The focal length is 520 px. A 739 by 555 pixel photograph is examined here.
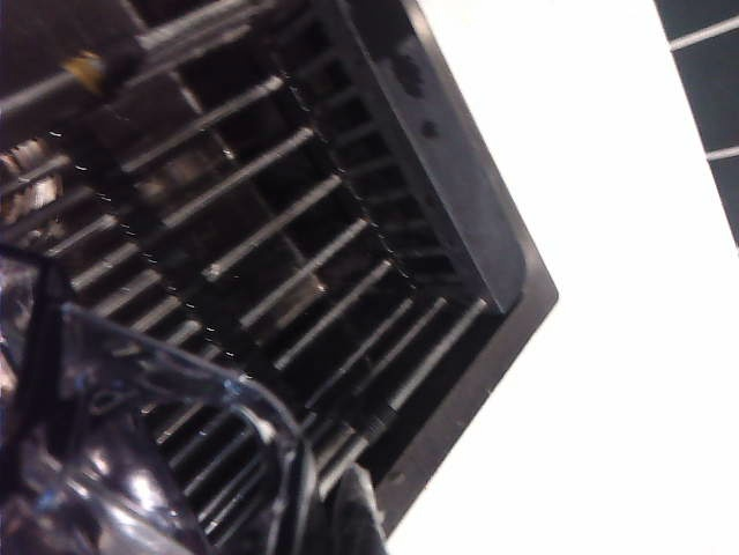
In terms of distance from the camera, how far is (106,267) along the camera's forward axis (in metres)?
0.241

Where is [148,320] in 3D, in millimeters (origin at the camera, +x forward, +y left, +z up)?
(250, 108, -21)

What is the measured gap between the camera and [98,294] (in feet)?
0.787

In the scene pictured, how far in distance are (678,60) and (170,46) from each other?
0.291 meters

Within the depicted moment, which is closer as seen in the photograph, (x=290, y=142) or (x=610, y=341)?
(x=290, y=142)

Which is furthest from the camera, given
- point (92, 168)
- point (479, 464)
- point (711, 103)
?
point (711, 103)

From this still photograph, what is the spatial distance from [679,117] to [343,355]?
0.258 meters

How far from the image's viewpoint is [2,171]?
217 millimetres

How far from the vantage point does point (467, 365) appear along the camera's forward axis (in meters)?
0.283

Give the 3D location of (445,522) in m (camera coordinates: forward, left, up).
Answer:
(0.274, -0.036, -0.128)

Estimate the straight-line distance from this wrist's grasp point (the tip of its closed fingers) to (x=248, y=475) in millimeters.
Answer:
183

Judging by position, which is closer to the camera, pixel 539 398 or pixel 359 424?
pixel 359 424

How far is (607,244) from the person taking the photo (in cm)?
37.7

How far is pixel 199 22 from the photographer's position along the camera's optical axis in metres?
0.208

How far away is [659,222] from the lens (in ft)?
1.255

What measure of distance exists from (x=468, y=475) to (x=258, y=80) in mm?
248

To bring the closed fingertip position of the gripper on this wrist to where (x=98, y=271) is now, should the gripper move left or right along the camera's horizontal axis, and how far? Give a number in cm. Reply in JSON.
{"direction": "left", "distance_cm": 11.7}

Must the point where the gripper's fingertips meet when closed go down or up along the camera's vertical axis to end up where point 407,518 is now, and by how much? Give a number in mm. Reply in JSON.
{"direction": "down", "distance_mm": 79}

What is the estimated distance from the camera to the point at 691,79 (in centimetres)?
32.2

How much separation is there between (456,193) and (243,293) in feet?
0.414

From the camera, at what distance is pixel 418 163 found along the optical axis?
26.5cm

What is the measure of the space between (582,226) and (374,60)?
0.630 feet

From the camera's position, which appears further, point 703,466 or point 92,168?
point 703,466

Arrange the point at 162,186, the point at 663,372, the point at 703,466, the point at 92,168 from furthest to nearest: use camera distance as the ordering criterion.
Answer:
the point at 703,466 → the point at 663,372 → the point at 162,186 → the point at 92,168

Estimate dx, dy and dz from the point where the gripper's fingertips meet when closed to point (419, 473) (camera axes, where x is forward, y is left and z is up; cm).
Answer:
(16.1, -3.0, -5.9)

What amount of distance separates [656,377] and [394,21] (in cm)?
33.1

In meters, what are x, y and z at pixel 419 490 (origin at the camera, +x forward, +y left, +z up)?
(0.257, -0.021, -0.105)
